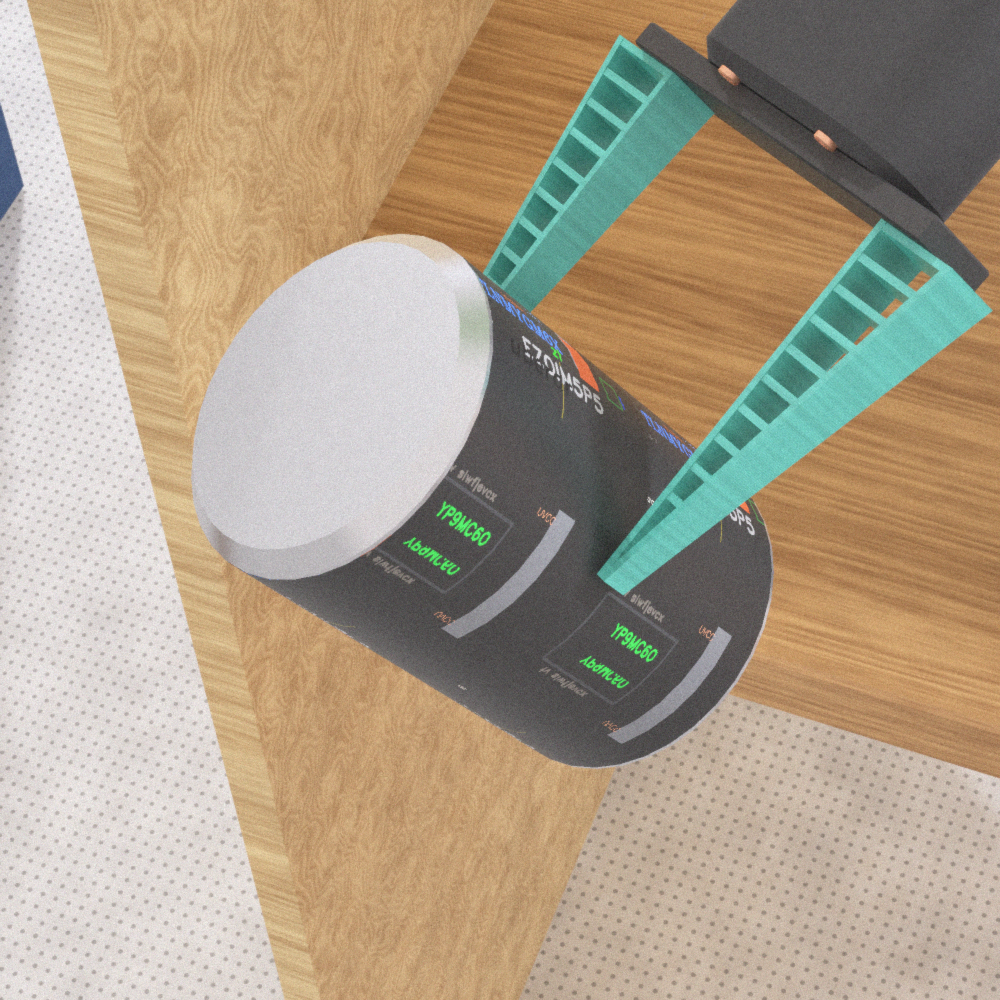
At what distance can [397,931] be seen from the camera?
126.5cm

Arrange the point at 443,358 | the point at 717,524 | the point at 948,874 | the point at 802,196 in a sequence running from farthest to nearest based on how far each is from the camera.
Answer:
the point at 948,874 > the point at 802,196 > the point at 717,524 > the point at 443,358

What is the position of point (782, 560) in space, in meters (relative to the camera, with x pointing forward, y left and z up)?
(0.821, -0.093, -0.020)

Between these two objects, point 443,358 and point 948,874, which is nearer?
point 443,358

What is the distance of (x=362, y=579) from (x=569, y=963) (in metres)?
1.23

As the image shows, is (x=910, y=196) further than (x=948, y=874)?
No

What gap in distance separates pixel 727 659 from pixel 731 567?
0.02 meters

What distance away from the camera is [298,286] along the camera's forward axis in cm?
49.6

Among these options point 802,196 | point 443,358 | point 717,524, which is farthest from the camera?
point 802,196

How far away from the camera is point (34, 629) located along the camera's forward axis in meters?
1.82

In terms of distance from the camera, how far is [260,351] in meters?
0.49

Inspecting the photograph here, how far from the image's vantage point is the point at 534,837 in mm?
1533

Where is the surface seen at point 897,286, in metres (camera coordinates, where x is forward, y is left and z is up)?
(0.466, -0.074, 0.040)

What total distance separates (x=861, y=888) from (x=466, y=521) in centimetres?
126.6

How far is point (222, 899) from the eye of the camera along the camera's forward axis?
168.9cm

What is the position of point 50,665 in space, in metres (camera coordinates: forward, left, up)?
(1.803, 0.325, -0.120)

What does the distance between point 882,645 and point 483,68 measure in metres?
0.29

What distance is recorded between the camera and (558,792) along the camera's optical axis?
5.136 feet

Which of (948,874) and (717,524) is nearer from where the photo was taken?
(717,524)

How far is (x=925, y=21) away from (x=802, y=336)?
64 mm

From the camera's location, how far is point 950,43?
473 millimetres

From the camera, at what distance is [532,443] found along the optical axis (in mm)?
467

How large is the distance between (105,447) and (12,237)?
0.24 meters
